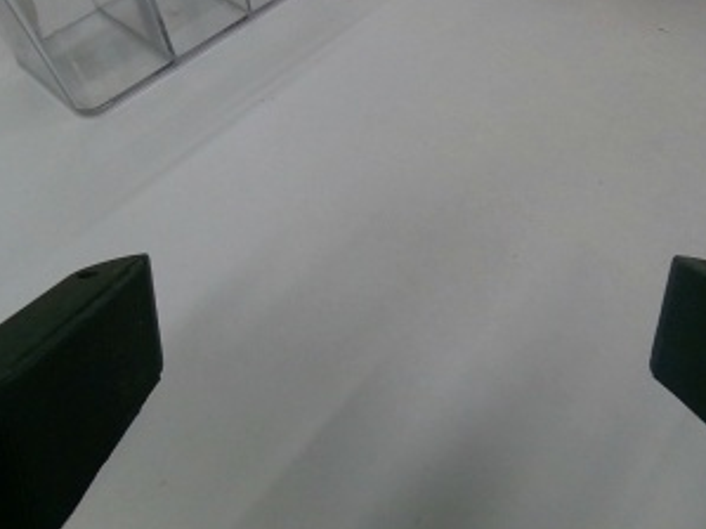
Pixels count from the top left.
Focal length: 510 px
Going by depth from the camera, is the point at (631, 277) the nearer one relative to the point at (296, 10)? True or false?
True.

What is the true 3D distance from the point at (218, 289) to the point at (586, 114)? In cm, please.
15.0 cm.

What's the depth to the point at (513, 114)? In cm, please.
19.4 cm.

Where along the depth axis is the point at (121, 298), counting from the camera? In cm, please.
7.7 cm.

